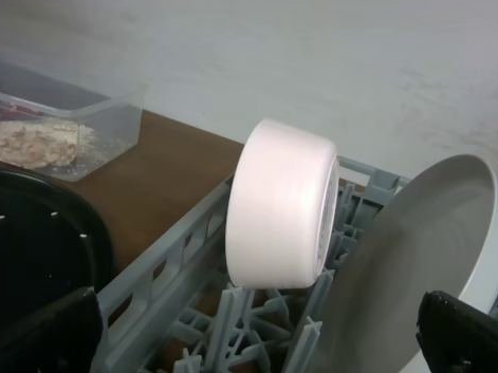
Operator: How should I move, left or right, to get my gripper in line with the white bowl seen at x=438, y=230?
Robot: My answer: right.
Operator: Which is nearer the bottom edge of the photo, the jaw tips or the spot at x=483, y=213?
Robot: The jaw tips are nearer the bottom of the photo than the spot at x=483, y=213.
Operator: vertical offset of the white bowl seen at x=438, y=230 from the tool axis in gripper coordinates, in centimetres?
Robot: It's 6.2 cm down in the gripper's frame.
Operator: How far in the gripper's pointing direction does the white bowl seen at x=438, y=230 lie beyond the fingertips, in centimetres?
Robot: About 13.7 cm along the axis.
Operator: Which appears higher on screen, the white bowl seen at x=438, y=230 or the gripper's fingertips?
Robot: The white bowl seen at x=438, y=230 is higher in the photo.
